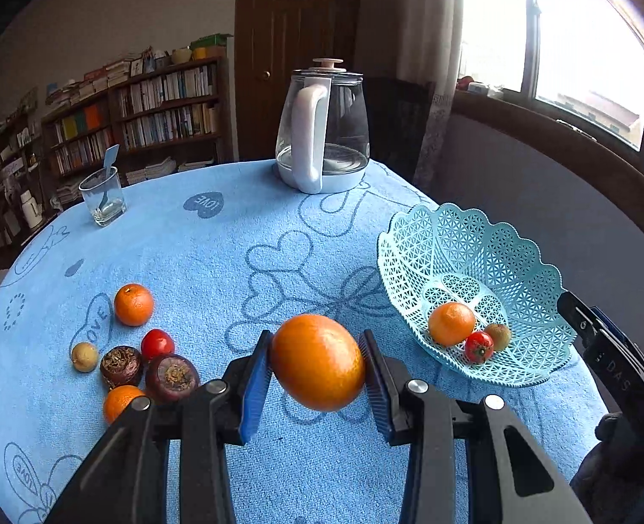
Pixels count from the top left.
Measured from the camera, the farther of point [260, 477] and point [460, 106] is point [460, 106].
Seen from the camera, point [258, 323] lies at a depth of 210 millimetres.
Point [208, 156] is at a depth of 1611 millimetres.
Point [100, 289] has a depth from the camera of 211 millimetres.
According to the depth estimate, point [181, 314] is 209 millimetres from the camera.
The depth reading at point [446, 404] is 65 millimetres.
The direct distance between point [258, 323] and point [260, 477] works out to 124 millimetres.
